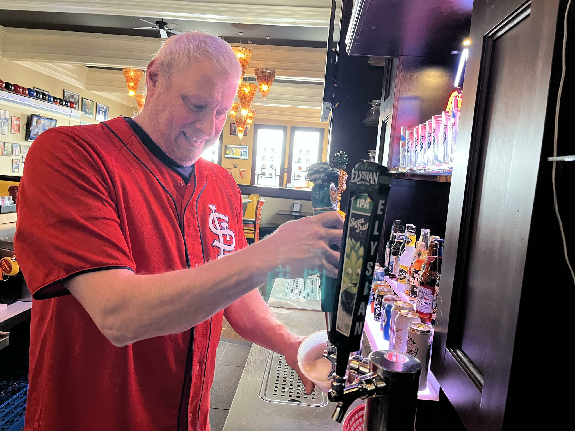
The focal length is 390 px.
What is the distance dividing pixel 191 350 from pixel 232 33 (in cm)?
636

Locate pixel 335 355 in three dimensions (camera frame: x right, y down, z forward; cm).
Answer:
(6, 19, 54)

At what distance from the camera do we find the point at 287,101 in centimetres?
949

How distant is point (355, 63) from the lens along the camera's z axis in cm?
302

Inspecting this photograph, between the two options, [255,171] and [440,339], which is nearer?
[440,339]

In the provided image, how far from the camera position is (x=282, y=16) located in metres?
5.31

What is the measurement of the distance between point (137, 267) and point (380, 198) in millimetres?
779

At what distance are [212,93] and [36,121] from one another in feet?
27.9

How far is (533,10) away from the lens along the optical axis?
591 mm

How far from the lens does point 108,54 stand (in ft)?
23.7

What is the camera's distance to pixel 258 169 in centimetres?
1252

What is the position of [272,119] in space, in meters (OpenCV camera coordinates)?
(-0.47, -2.96, 12.18)

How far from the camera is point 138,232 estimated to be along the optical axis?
39.6 inches

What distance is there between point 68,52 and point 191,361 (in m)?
7.98

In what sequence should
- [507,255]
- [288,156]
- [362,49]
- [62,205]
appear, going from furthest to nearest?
[288,156] > [362,49] > [62,205] > [507,255]

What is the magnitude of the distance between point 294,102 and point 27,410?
9065 millimetres

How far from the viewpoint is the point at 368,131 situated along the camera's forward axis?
3.22m

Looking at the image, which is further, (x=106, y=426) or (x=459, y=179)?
(x=106, y=426)

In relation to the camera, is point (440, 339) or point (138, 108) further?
point (138, 108)

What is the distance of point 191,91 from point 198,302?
0.63m

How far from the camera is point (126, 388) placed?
101 centimetres

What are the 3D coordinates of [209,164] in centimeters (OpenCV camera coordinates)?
(-29, -18, 144)

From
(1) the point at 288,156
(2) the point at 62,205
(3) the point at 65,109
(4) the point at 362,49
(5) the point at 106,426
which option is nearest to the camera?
(2) the point at 62,205
